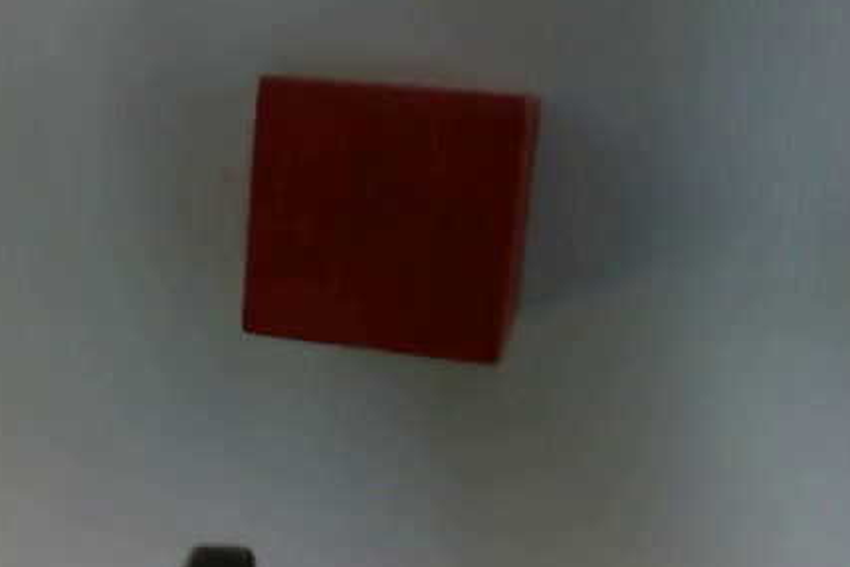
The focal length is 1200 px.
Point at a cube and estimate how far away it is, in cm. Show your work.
Location: (391, 215)
Endpoints: (375, 350), (399, 85)
Size in the image = √((399 − 375)² + (350 − 85)²) = 266 px
Real size ≈ 4.9 cm
Depth = focal length × real size / size in the image = 1200 × 4.9 / 266 = 22.1 cm
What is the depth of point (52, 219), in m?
0.289
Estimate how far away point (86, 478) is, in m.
0.295
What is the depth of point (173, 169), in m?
0.280
